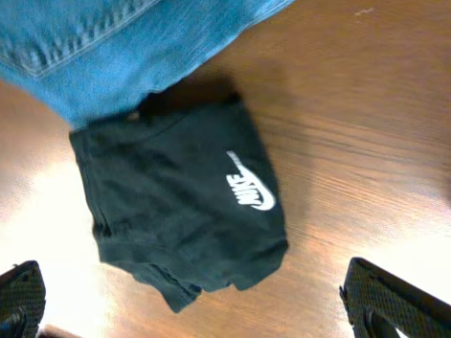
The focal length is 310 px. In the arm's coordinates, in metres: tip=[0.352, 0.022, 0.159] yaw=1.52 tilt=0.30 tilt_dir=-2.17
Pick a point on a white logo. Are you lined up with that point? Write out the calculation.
White logo: at (252, 193)
Where the gripper would land: (244, 162)
Error right in the picture ≈ 0.007 m
Error up in the picture ≈ -0.024 m
Picture right, in the arm's axes = (cos(yaw), sin(yaw)) = (cos(1.52), sin(1.52)) = (0.051, 0.999)
Picture up, in the arm's axes = (-sin(yaw), cos(yaw)) = (-0.999, 0.051)
Move = error right × picture right + error up × picture up = 0.007 × (0.051, 0.999) + (-0.024) × (-0.999, 0.051) = (0.024, 0.006) m
Goal = tip + move = (0.352, 0.022) + (0.024, 0.006) = (0.376, 0.028) m
Length of the move = √(0.024² + 0.006²) = 0.025 m
Lined up (within 0.02 m)? 0.025 ≥ 0.02, so no
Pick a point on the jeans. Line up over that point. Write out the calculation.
Jeans: at (95, 50)
Where the gripper would land: (244, 162)
Error right in the picture ≈ -0.100 m
Error up in the picture ≈ 0.072 m
Picture right, in the arm's axes = (cos(yaw), sin(yaw)) = (cos(1.52), sin(1.52)) = (0.051, 0.999)
Picture up, in the arm's axes = (-sin(yaw), cos(yaw)) = (-0.999, 0.051)
Move = error right × picture right + error up × picture up = -0.100 × (0.051, 0.999) + 0.072 × (-0.999, 0.051) = (-0.077, -0.096) m
Goal = tip + move = (0.352, 0.022) + (-0.077, -0.096) = (0.275, -0.074) m
Length of the move = √((-0.077)² + (-0.096)²) = 0.123 m
Lined up to begin with (within 0.02 m)? 0.123 ≥ 0.02, so no
